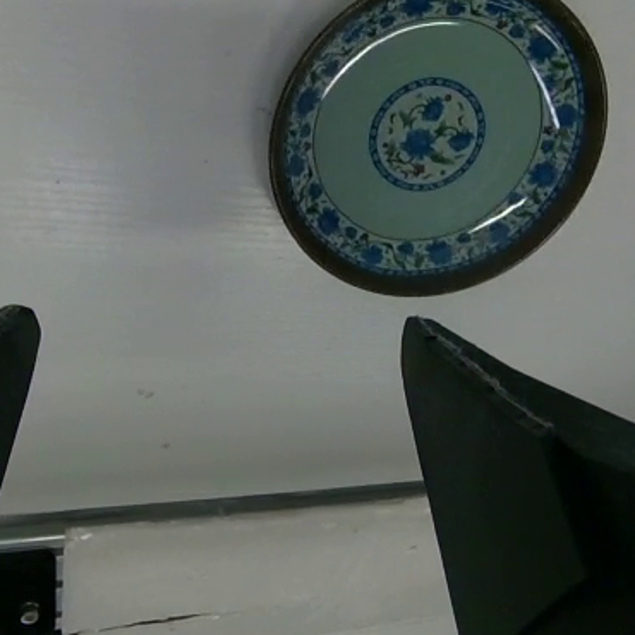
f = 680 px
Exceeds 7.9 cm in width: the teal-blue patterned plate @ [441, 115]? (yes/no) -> yes
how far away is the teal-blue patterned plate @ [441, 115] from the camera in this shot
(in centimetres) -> 31.0
